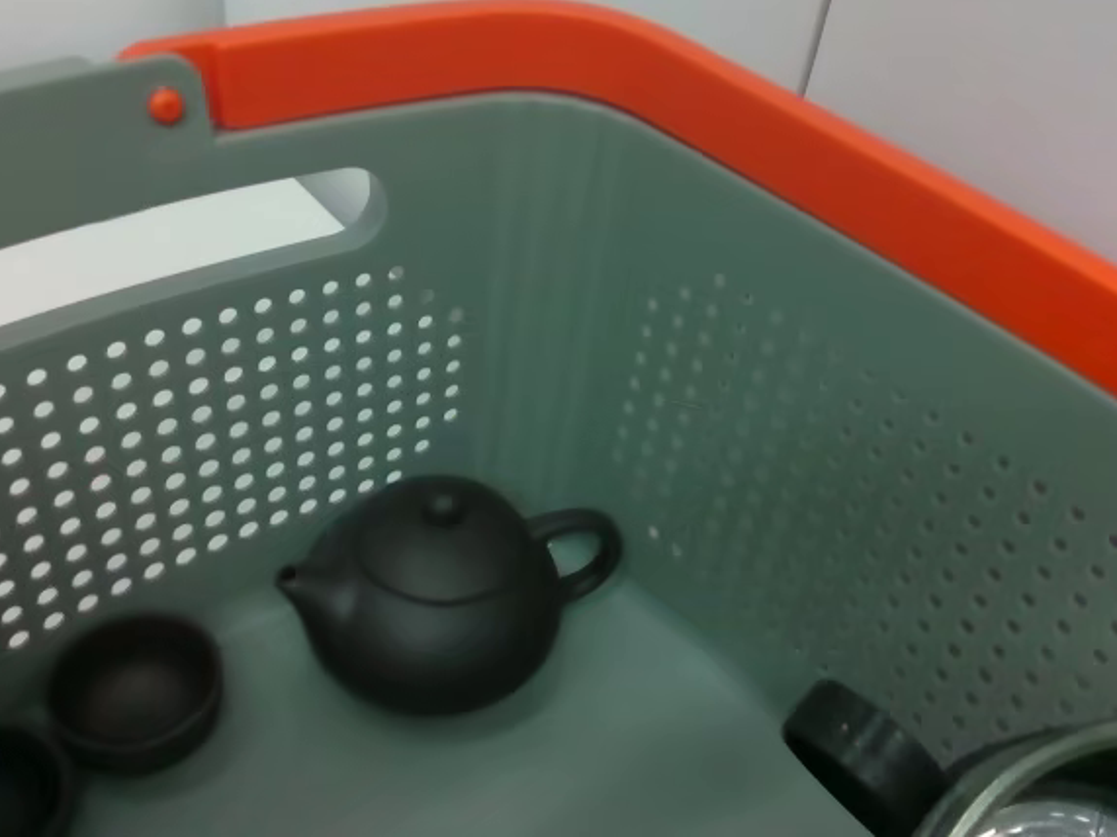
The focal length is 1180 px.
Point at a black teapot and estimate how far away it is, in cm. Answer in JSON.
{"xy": [431, 593], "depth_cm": 34.5}
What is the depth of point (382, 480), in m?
0.379
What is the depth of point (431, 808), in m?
0.343
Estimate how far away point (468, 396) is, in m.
0.380
